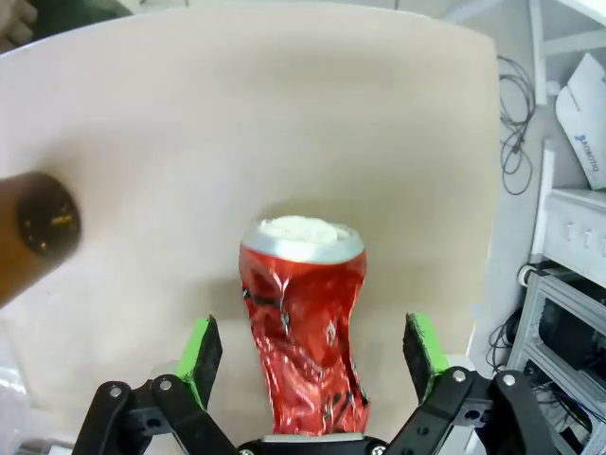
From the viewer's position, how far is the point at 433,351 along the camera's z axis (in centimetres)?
10.8

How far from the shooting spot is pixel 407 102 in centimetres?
16.0

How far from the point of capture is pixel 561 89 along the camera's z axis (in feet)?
3.19

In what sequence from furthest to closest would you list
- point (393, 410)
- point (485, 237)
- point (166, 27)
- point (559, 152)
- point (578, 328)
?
point (559, 152) > point (578, 328) > point (393, 410) > point (485, 237) > point (166, 27)

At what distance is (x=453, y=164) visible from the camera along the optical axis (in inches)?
6.68

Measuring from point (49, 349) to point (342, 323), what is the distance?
0.19 metres

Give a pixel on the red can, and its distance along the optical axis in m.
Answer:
(305, 333), 0.137 m

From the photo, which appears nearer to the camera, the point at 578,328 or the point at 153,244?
the point at 153,244

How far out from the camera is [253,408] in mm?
200

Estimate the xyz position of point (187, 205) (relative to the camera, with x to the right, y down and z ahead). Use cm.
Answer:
(-5.7, -1.4, 16.3)

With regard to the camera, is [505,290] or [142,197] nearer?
[142,197]

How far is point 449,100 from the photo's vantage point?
0.528 ft

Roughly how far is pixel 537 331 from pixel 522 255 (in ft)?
1.02

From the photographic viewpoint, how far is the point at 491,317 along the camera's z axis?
121.3cm

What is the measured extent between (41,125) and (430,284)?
238 millimetres

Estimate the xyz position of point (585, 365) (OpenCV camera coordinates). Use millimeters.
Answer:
(994, 463, 852)

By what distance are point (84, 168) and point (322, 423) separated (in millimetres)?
175

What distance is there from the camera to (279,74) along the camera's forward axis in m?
0.15
